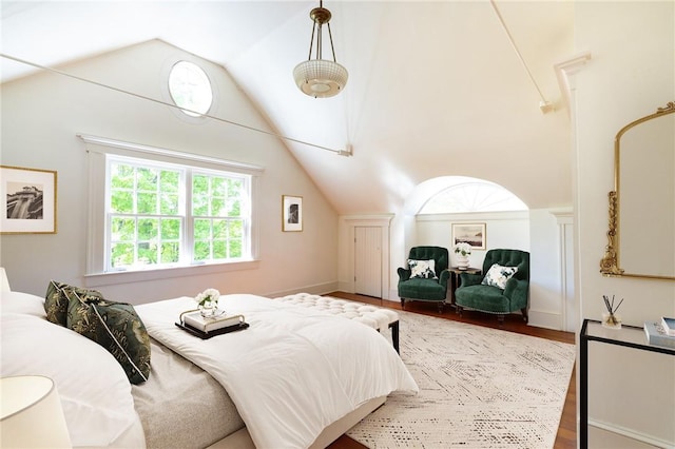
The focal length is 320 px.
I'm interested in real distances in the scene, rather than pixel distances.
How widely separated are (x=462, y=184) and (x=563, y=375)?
10.7 feet

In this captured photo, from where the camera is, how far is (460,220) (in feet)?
17.8

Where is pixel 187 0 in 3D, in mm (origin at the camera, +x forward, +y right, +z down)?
(3133, -1475, -2200)

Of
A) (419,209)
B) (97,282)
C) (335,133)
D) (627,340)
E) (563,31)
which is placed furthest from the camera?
(419,209)

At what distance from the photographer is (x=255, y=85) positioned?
15.7 feet

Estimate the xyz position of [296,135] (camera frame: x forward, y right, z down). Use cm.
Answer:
(522, -66, -146)

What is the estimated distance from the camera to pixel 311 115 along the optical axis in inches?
186

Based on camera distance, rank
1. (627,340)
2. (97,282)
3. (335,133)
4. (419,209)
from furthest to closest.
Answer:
1. (419,209)
2. (335,133)
3. (97,282)
4. (627,340)

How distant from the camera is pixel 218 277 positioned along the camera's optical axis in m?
4.71

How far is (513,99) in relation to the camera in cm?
329

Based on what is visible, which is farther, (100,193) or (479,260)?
(479,260)

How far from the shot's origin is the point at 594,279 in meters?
1.84

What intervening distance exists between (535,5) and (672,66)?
4.47 ft

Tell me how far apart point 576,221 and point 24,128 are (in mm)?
4845

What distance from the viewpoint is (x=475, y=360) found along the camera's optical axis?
3.12 metres

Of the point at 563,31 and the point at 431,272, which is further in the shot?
the point at 431,272

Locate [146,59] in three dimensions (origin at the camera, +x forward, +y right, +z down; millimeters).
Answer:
(4016, -2409, -2077)

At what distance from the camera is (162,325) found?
6.83 ft

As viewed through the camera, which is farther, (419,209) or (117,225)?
(419,209)

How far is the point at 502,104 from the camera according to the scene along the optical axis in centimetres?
339

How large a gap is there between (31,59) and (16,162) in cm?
101

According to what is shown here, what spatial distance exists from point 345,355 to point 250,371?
0.61 m

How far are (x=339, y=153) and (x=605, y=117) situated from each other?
335 cm
